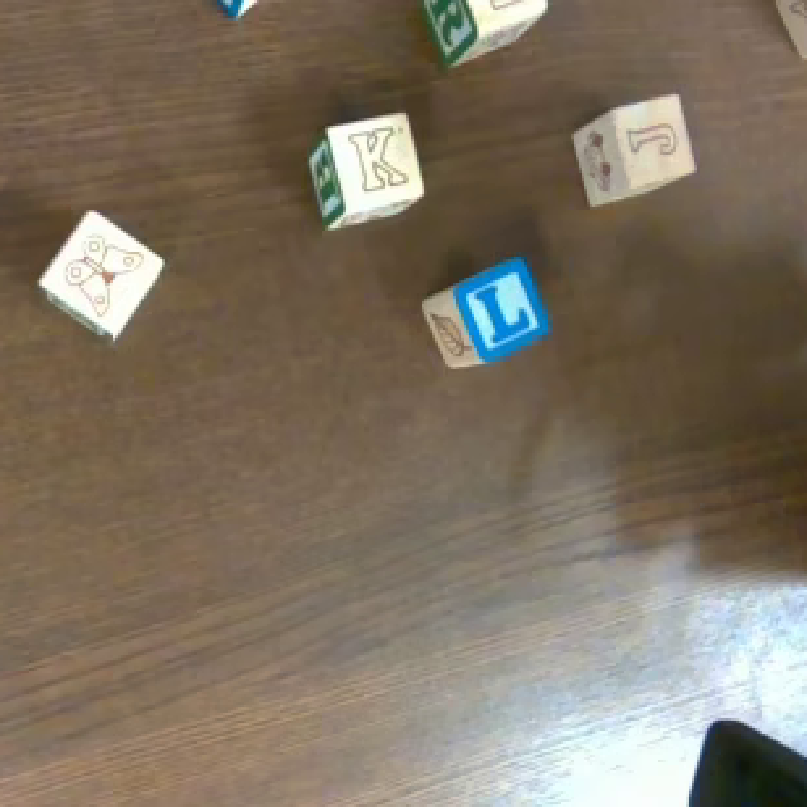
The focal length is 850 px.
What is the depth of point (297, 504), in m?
0.330
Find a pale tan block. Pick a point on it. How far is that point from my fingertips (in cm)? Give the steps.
Where the fingertips would meet: pixel (274, 774), depth ≈ 9.5 cm
Pale tan block: pixel (632, 145), depth ≈ 31.8 cm
Forward = object depth - fingertip depth = 31.8 - 9.5 = 22.3 cm
Right of the fingertips ≈ 13.3 cm
Down from the fingertips ≈ -15.7 cm
Straight-line distance = sqrt(forward^2 + right^2 + down^2) = sqrt(22.3^2 + 13.3^2 + (-15.7)^2) = 30.3 cm
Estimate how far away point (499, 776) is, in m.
0.353
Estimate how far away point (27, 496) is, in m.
0.309
